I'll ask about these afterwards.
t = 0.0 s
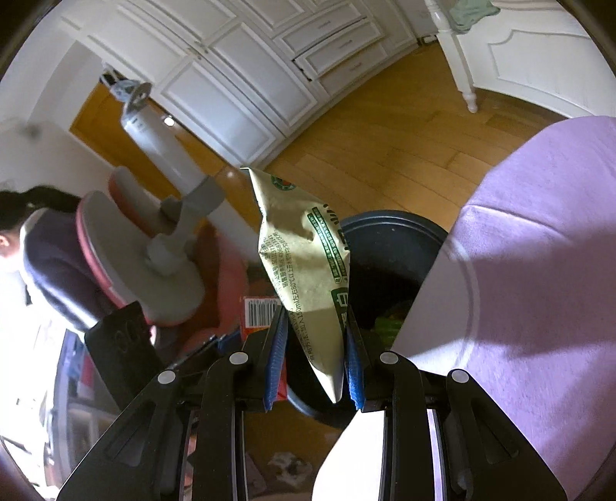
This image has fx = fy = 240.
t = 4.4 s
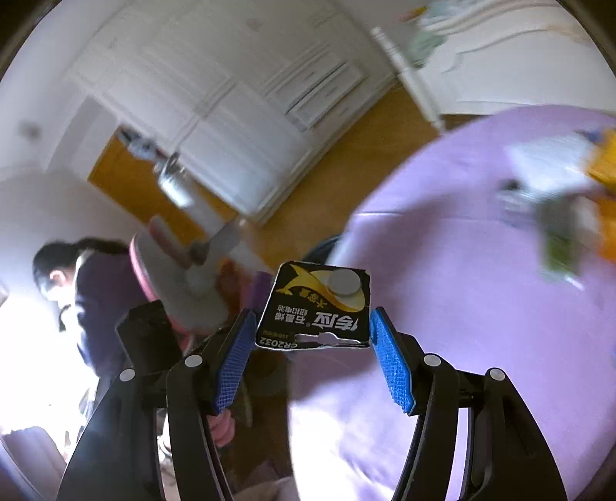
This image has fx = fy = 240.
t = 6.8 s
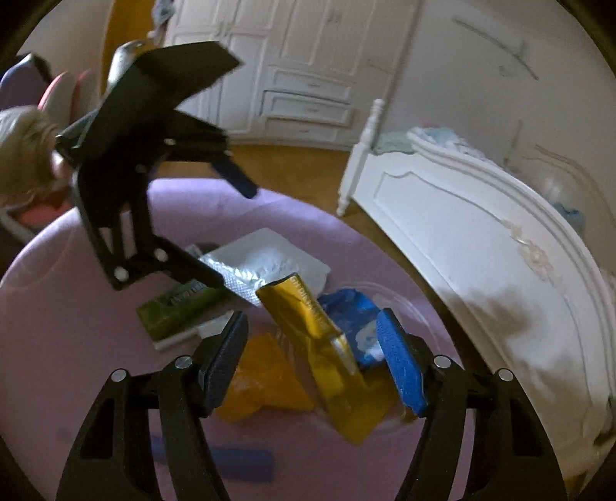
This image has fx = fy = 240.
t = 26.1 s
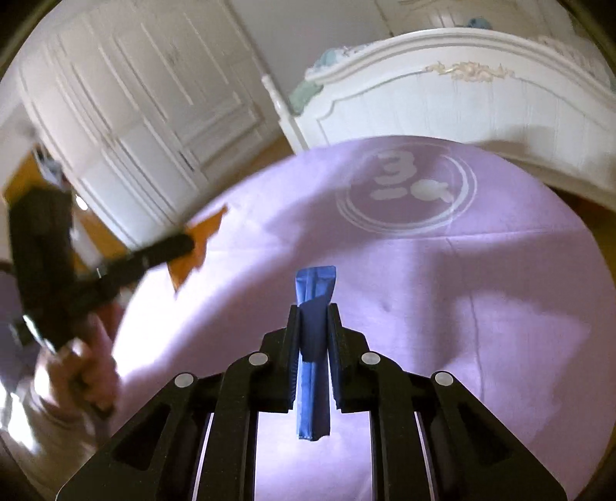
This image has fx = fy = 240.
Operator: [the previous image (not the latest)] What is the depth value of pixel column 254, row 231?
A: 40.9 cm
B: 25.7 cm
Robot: B
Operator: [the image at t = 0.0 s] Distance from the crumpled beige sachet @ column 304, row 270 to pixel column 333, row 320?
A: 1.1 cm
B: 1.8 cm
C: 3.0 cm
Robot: C
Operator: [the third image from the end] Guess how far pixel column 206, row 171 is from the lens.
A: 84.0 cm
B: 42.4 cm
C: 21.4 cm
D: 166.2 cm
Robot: D
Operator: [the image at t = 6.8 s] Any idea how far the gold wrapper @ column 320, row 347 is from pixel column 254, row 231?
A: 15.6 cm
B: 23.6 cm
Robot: A
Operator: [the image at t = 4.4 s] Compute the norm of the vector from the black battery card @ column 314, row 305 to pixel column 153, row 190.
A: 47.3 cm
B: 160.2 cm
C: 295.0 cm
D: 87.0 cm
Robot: C
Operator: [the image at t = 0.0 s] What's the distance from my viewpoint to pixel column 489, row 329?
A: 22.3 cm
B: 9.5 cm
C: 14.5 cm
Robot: B
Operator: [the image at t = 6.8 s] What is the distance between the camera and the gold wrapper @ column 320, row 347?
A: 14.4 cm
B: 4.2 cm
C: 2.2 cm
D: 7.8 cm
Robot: A
